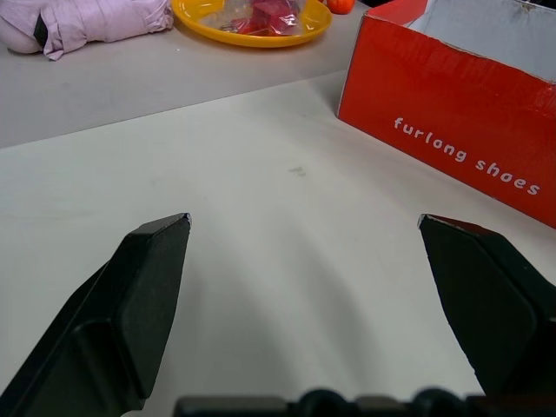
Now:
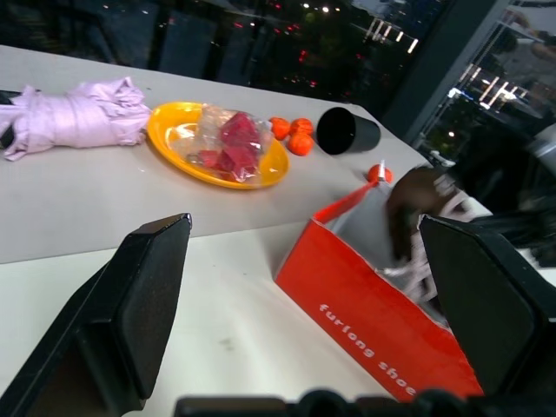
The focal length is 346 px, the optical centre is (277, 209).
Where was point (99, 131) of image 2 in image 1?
[125, 14]
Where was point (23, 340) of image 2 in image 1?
[101, 185]
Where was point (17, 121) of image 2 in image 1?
[44, 12]
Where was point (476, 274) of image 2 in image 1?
on the gripper
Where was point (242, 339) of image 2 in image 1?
[314, 166]
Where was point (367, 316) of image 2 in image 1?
[452, 111]
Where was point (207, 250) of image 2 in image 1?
[260, 102]
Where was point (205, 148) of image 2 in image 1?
[237, 17]
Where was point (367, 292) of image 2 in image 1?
[447, 78]
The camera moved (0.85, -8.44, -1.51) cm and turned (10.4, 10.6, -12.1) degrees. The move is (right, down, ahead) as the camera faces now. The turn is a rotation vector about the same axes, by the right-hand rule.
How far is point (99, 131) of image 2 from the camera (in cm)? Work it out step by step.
In image 1: (125, 14)
Lens distortion: small
Corrected for the turn = (125, 14) rotated by (-10.4, -10.6, 12.1) degrees = (100, 43)
Disparity in y = 43 - 131 = -88 px
Pixels from centre = 43 - 209 = -166 px
Depth = (focal length × move down - pixels from centre × move ahead) / disparity = (346 × (-8.44) - (-166) × (-1.51)) / (-88) = (-2920.24 - 250.66) / (-88) = -3170.9 / (-88) = 36.0 cm
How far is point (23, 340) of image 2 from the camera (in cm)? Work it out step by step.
In image 1: (101, 185)
Lens distortion: small
Corrected for the turn = (101, 185) rotated by (-10.4, -10.6, 12.1) degrees = (16, 201)
Disparity in y = 201 - 340 = -139 px
Pixels from centre = 201 - 209 = -8 px
Depth = (focal length × move down - pixels from centre × move ahead) / disparity = (346 × (-8.44) - (-8) × (-1.51)) / (-139) = (-2920.24 - 12.08) / (-139) = -2932.32 / (-139) = 21.1 cm
